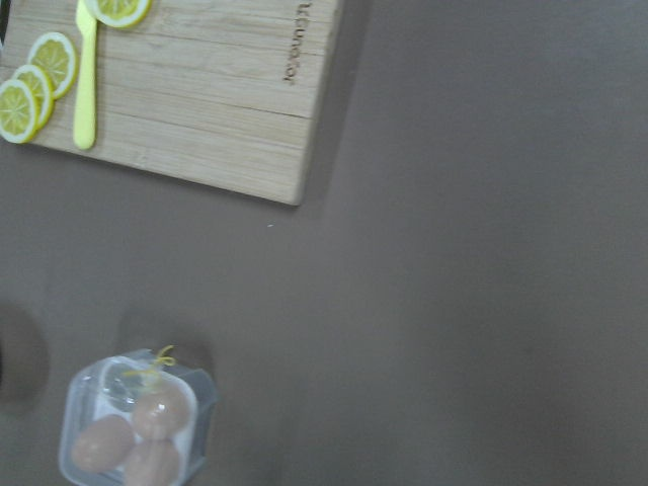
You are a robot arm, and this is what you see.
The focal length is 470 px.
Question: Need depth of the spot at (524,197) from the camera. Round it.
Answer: ~0.31 m.

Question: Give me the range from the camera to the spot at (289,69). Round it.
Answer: ~0.34 m.

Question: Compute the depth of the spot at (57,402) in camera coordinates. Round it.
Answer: ~0.46 m.

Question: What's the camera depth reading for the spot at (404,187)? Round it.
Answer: ~0.34 m.

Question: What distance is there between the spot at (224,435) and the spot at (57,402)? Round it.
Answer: ~0.19 m.

